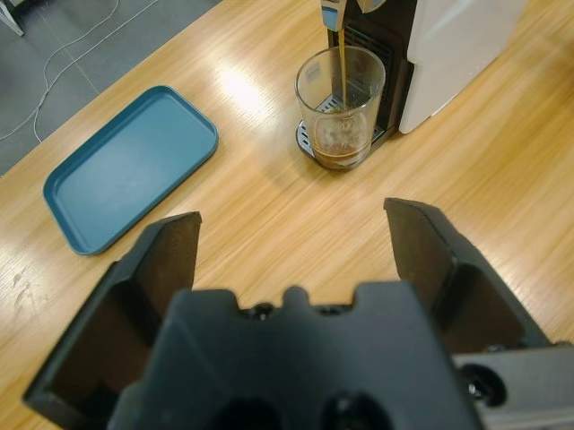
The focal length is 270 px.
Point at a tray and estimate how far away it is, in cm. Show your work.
Location: (118, 175)
Opposite edges: (60, 226), (194, 107)
Apparent span = √((194 − 60)² + (226 − 107)²) = 179 px
Physical span ≈ 24.3 cm
Depth = focal length × physical span ÷ apparent span = 270 × 24.3 ÷ 179 = 36.7 cm
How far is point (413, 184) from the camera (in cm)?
28.8
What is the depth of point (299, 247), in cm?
28.9
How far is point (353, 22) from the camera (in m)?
0.217
